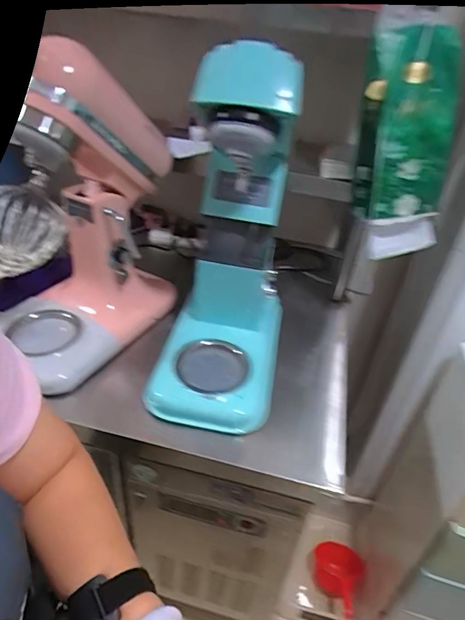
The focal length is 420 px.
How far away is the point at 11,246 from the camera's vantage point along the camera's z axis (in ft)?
2.233

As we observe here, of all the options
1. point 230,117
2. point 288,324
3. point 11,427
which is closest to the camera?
point 11,427

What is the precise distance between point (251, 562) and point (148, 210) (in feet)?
3.325

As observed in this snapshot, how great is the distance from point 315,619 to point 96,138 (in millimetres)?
1269

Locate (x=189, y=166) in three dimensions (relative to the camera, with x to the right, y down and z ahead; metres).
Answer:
(-0.109, -0.364, 1.070)

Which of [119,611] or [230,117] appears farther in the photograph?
[230,117]

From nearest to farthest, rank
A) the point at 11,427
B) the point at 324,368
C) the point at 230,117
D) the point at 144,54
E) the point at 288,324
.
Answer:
the point at 11,427
the point at 230,117
the point at 324,368
the point at 288,324
the point at 144,54

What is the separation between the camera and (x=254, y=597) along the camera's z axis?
0.963 meters

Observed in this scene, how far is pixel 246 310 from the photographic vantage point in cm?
84.8

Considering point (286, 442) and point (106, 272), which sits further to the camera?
point (106, 272)

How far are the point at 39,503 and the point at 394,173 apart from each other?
0.740 meters

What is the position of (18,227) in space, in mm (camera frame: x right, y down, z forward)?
(-337, -130, 665)

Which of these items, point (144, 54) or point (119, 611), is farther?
point (144, 54)

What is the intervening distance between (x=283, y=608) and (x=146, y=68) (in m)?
1.512

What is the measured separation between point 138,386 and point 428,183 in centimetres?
65.6

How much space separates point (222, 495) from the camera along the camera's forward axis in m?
0.715

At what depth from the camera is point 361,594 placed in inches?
46.90

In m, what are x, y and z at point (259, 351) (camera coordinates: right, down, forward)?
(0.056, 0.085, 0.867)

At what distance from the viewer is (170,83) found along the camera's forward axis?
107.2 centimetres

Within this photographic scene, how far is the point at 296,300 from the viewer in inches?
40.93

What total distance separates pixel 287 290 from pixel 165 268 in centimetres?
38.8

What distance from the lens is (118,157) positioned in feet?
2.493

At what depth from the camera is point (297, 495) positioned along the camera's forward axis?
0.656 m
